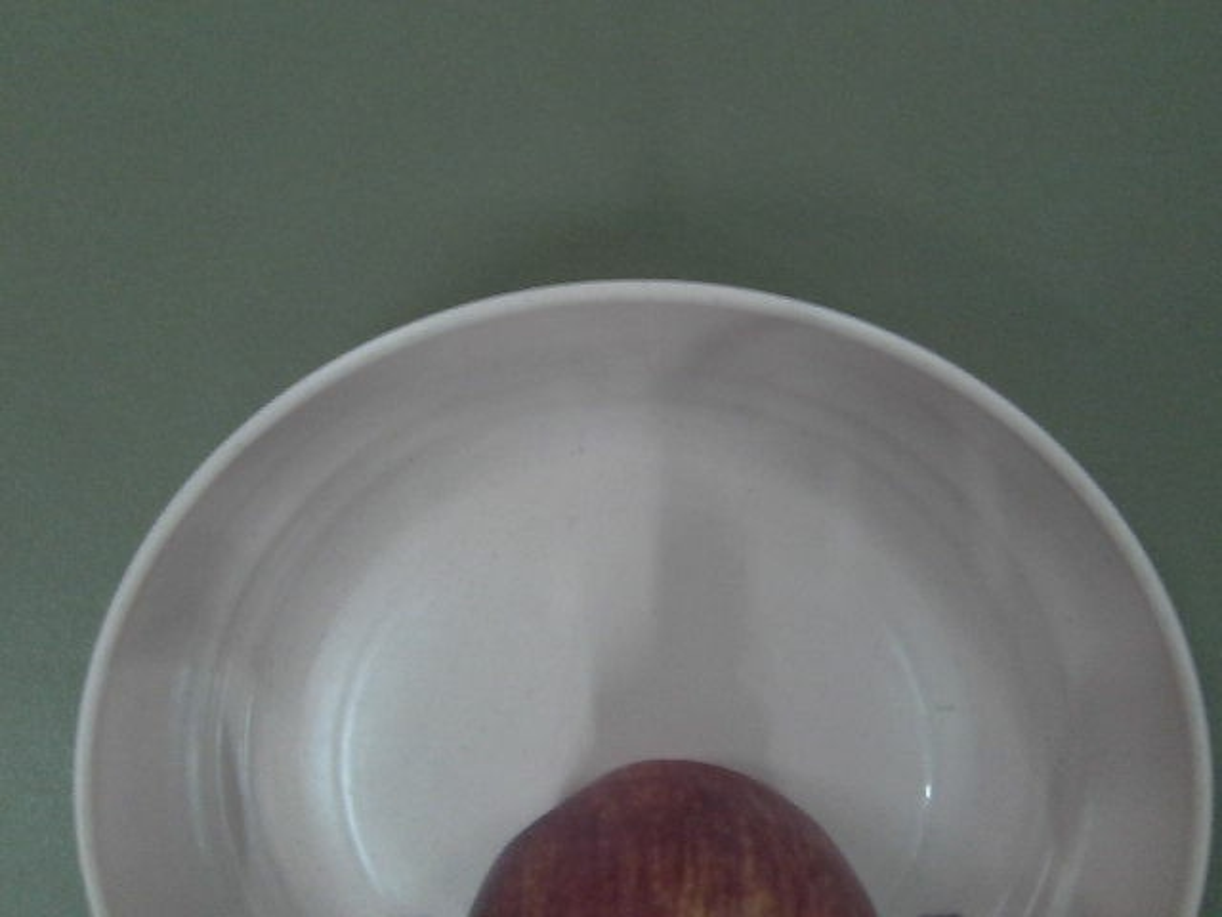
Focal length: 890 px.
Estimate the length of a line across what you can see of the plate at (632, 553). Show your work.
True size ~ 17.0 cm
Edges: (115, 599), (1167, 599)
Size in pixels = 1167 - 115 = 1052 px
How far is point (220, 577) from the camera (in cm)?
15.7
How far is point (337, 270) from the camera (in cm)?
16.7
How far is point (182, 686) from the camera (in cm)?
16.1
